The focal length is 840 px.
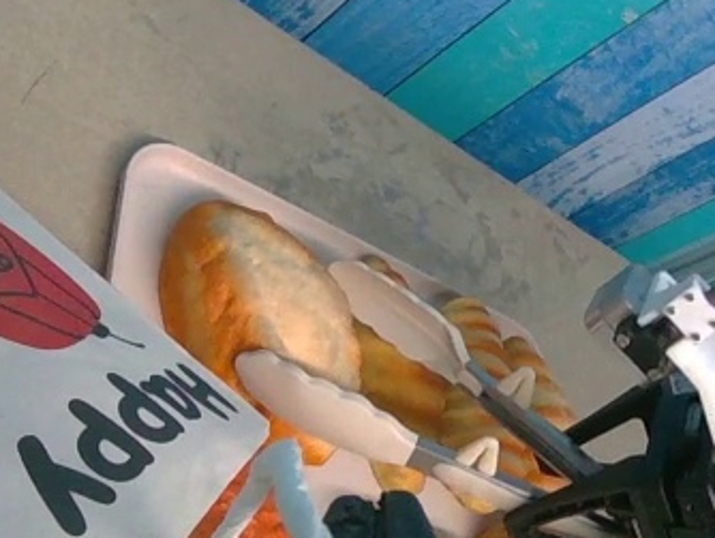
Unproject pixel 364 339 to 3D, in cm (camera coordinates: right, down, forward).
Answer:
(0.5, 4.2, 49.9)

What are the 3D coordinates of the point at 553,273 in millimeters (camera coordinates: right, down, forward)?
(184, 4, 785)

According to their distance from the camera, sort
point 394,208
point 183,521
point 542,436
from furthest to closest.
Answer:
1. point 394,208
2. point 542,436
3. point 183,521

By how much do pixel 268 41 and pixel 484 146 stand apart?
0.869 ft

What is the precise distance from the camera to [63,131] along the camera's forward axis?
0.438 m

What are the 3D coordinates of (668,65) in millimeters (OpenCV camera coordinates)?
(271, -177, 717)

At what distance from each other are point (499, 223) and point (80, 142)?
410 millimetres

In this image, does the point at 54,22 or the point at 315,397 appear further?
the point at 54,22

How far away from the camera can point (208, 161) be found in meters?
0.510

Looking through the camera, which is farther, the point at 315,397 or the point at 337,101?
the point at 337,101

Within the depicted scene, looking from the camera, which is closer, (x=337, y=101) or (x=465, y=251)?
(x=337, y=101)

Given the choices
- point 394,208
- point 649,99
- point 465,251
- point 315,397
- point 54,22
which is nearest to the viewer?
point 315,397

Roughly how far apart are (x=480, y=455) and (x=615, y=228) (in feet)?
1.931

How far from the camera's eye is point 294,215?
525mm

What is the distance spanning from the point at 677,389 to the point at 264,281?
0.207m

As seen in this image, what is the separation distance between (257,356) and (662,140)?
1.805ft

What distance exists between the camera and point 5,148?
1.339ft

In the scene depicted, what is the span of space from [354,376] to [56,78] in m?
0.226

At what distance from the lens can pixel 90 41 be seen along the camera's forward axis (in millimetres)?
479

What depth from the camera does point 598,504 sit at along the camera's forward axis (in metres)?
0.352

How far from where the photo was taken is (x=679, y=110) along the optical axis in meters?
0.766

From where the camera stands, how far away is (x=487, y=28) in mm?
671

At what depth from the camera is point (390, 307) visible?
1.433 ft
